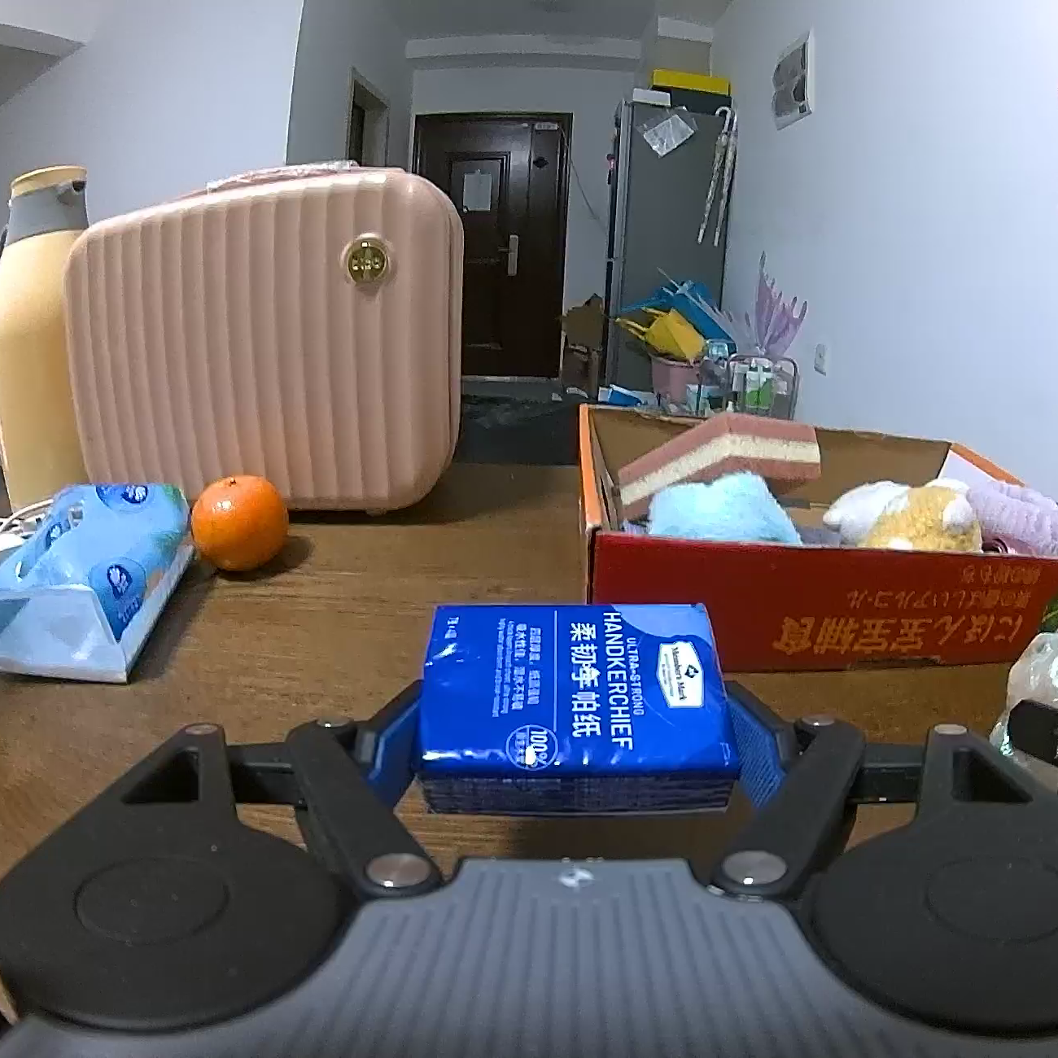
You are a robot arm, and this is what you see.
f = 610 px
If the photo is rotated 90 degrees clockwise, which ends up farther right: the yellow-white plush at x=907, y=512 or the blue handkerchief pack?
the yellow-white plush
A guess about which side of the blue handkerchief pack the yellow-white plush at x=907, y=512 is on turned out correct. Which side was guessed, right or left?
right
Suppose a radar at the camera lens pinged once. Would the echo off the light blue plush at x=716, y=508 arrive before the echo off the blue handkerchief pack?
no
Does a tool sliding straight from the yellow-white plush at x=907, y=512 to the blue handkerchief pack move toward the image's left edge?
yes
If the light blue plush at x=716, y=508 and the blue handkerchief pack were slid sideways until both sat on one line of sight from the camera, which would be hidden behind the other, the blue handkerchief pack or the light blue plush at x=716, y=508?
the light blue plush
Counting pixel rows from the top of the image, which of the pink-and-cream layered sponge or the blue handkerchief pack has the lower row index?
the pink-and-cream layered sponge
